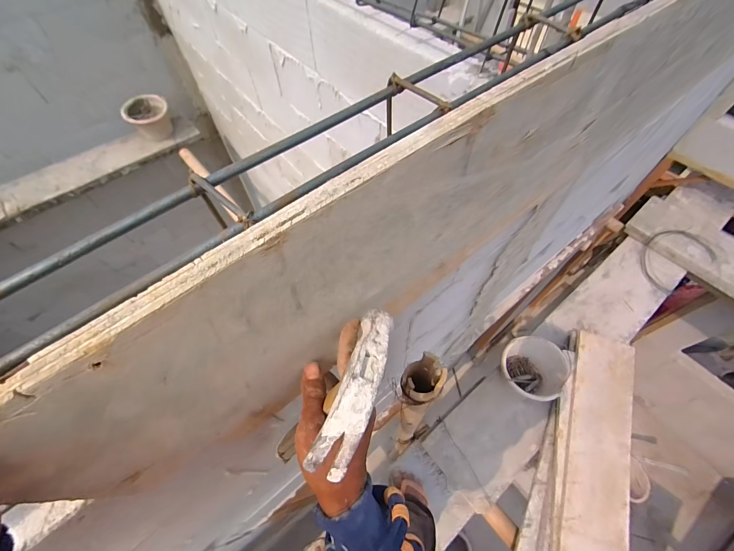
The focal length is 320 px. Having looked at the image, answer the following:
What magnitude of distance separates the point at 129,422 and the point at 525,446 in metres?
1.46

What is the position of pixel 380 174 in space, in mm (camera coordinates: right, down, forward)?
(8, -60, 191)

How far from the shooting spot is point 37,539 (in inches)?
9.61

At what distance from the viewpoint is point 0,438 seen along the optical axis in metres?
0.14

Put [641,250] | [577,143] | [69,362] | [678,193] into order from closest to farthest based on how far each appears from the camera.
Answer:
1. [69,362]
2. [577,143]
3. [641,250]
4. [678,193]

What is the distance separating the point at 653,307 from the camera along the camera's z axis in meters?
1.62

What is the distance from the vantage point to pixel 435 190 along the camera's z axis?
0.825ft

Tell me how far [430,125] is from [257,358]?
20.7 cm

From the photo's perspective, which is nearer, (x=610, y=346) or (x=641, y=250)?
(x=610, y=346)

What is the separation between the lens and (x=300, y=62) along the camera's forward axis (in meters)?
1.06

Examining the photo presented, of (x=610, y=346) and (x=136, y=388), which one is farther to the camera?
(x=610, y=346)

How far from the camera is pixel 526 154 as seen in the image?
32.5cm

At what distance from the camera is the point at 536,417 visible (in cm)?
134.7

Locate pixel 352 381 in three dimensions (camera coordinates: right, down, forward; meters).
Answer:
(-0.011, 0.076, 0.230)

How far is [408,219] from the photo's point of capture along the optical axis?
25.5 cm

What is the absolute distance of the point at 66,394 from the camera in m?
0.15

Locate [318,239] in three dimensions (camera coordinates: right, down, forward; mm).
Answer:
(-30, -22, 198)

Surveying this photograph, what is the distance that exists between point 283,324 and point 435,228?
164 mm

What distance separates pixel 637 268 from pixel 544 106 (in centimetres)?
191.6

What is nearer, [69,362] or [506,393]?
[69,362]

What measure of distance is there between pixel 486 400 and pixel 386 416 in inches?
18.99

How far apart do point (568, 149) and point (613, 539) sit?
1419mm

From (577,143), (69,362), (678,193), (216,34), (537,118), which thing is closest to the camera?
(69,362)
